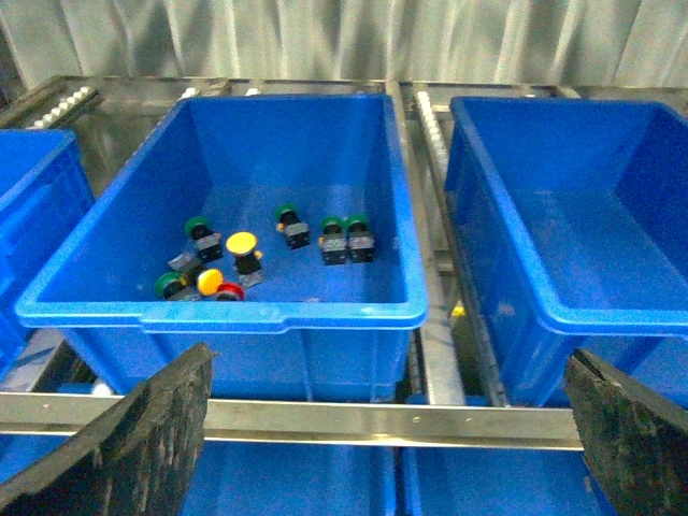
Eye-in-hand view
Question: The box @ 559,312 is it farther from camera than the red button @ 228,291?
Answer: no

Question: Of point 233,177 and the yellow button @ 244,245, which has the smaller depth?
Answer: the yellow button @ 244,245

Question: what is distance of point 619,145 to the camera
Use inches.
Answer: approximately 29.9 inches

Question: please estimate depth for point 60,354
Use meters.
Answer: approximately 0.503 meters

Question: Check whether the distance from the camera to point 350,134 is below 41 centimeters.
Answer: no

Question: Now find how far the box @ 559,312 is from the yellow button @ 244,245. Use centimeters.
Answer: approximately 40.7 centimeters

